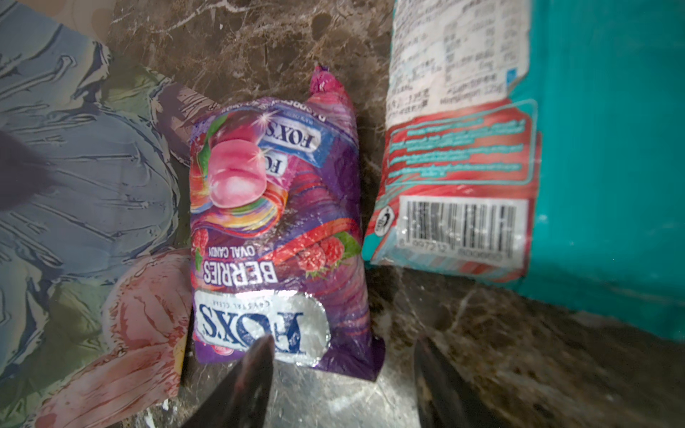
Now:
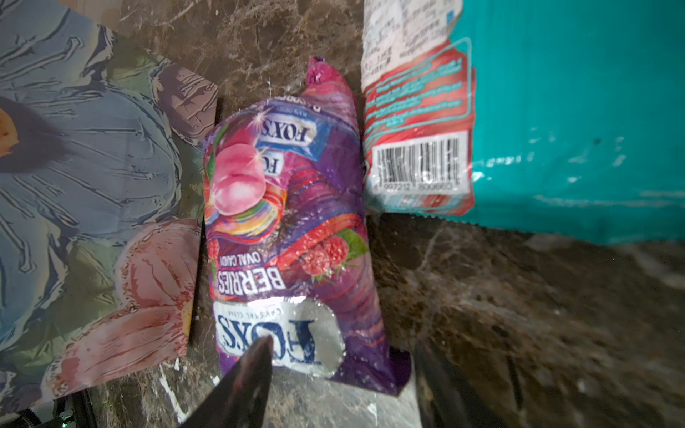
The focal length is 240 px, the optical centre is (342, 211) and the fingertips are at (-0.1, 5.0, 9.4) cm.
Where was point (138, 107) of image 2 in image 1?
[135, 130]
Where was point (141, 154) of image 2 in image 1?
[137, 181]
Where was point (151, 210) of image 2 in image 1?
[145, 242]
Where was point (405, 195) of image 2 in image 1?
[438, 257]
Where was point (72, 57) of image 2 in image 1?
[63, 77]
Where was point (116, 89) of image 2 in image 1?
[111, 111]
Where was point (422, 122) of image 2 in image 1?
[469, 180]
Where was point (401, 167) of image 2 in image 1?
[437, 226]
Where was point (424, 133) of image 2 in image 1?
[470, 193]
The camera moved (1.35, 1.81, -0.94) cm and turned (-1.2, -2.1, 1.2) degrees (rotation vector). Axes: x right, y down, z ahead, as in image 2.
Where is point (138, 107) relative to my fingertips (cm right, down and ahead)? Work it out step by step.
Match in image 1: (135, 130)
Lens distortion: small
With the camera's turn undone = (135, 130) rotated by (1.2, 2.1, -1.2) degrees = (147, 131)
Disparity in y = 131 - 107 = 24 px
Pixels from centre = 131 - 211 = -80 px
Depth = (focal length * move down - pixels from centre * move ahead) / disparity = (240 * 1.81 - (-80) * (-0.94)) / 24 = (434.4 - 75.2) / 24 = 359.2 / 24 = 15.0 cm
Right of the camera ≈ -12.8 cm
Down from the camera ≈ -6.2 cm
Offset = (right, down, depth) - fingertips = (-12.8, -6.2, 15.0) - (-0.1, 5.0, 9.4) = (-12.7, -11.2, 5.6) cm
Would closing now pinch that exact spot? no
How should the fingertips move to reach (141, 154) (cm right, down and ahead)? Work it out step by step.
Match in image 1: (137, 181)
Lens distortion: small
With the camera's turn undone = (137, 181) rotated by (1.2, 2.1, -1.2) degrees = (151, 181)
Disparity in y = 181 - 154 = 27 px
Pixels from centre = 181 - 211 = -30 px
Depth = (focal length * move down - pixels from centre * move ahead) / disparity = (240 * 1.81 - (-30) * (-0.94)) / 27 = (434.4 - 28.2) / 27 = 406.2 / 27 = 15.0 cm
Right of the camera ≈ -12.6 cm
Down from the camera ≈ -3.4 cm
Offset = (right, down, depth) - fingertips = (-12.6, -3.4, 15.0) - (-0.1, 5.0, 9.4) = (-12.5, -8.4, 5.6) cm
Would closing now pinch that exact spot? no
